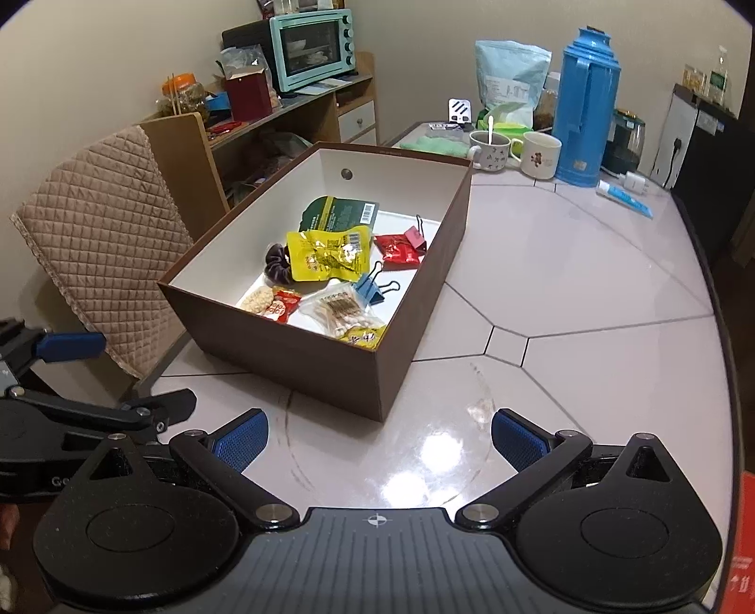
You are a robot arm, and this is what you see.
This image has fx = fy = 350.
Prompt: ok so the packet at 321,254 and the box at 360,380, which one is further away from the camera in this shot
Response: That would be the packet.

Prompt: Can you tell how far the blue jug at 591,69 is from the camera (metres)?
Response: It's roughly 0.42 m from the lens.

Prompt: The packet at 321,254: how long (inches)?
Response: I'd guess 4 in.

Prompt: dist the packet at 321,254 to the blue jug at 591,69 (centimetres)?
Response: roughly 60 cm

